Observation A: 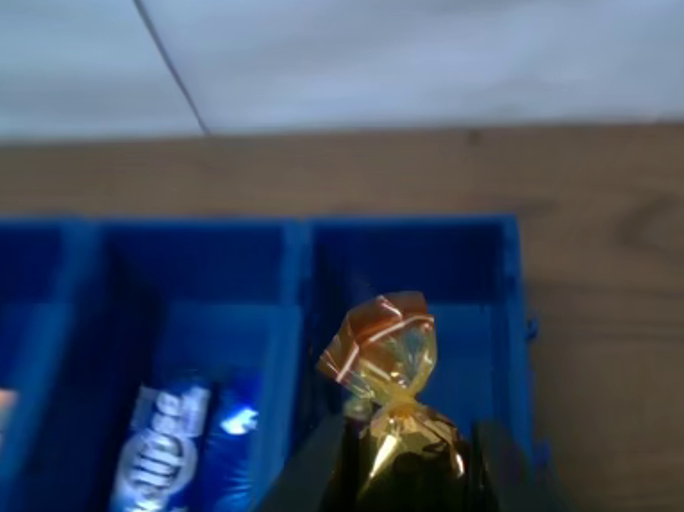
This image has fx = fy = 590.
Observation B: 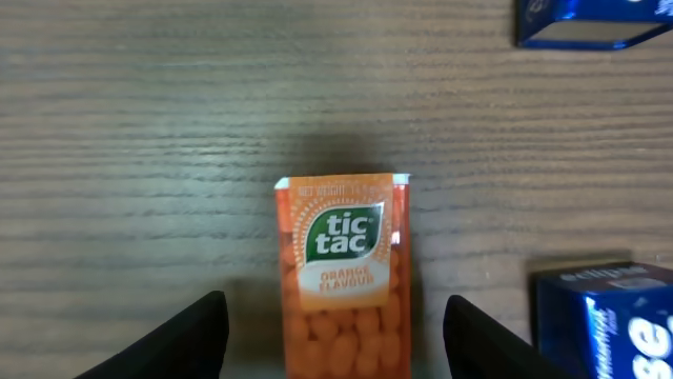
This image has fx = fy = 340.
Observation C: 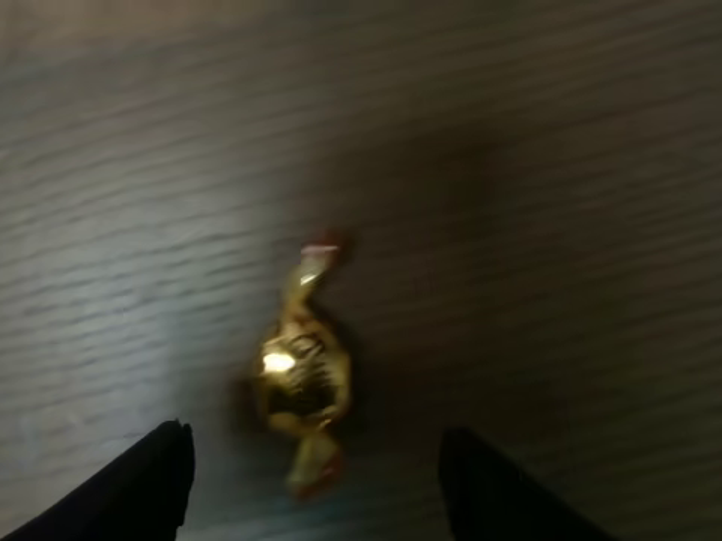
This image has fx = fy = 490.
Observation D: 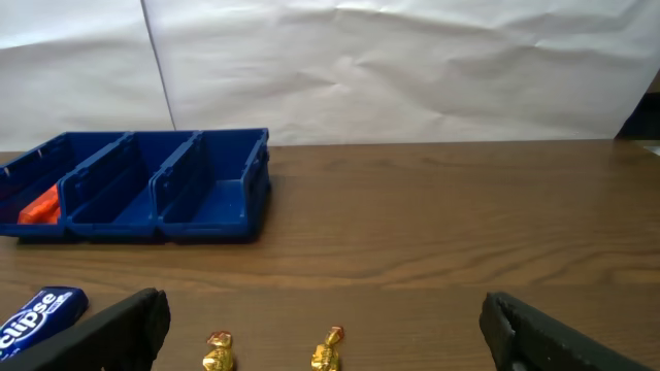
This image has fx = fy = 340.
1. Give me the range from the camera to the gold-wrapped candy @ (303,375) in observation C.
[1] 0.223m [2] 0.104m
2
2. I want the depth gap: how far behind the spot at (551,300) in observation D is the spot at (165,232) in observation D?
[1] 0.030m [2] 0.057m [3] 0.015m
2
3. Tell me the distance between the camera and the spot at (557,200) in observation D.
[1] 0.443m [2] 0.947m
1
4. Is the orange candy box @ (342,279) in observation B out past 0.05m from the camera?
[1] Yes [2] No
1
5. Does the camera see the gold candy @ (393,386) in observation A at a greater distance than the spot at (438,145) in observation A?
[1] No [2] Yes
1
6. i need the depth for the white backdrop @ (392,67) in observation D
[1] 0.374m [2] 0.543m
2
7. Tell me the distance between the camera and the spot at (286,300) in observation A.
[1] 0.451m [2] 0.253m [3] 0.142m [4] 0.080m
2
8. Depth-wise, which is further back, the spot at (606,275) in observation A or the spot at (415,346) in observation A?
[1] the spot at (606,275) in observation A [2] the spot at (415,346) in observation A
1
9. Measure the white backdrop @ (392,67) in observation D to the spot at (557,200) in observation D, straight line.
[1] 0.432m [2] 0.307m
2
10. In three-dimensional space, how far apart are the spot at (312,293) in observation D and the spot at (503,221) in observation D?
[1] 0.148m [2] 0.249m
2
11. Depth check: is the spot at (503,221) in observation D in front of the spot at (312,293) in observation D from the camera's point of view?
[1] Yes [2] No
2
